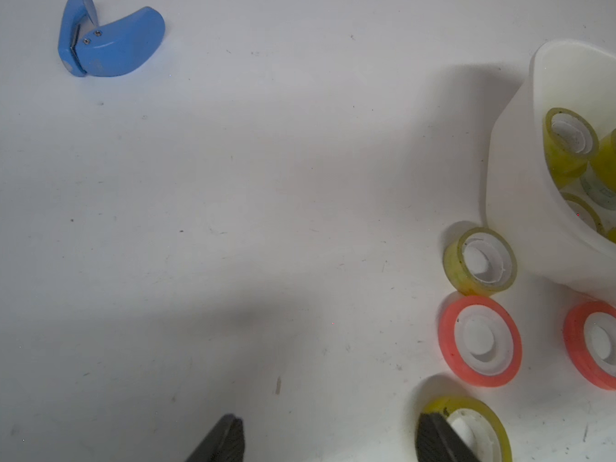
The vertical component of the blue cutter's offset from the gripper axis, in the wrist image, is 106 mm up.
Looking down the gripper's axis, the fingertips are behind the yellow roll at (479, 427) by 45 mm.
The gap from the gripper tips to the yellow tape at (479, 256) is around 164 mm.
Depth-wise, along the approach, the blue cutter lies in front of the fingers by 169 mm.
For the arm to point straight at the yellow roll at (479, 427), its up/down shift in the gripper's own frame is 65 mm down.
